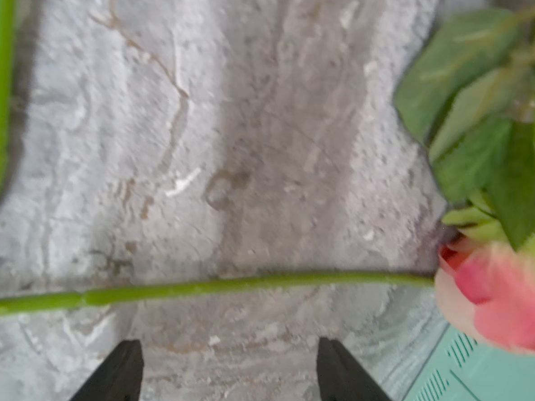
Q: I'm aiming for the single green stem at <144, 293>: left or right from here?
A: left
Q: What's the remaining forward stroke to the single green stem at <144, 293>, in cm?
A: 1.9
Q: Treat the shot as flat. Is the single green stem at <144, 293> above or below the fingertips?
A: above
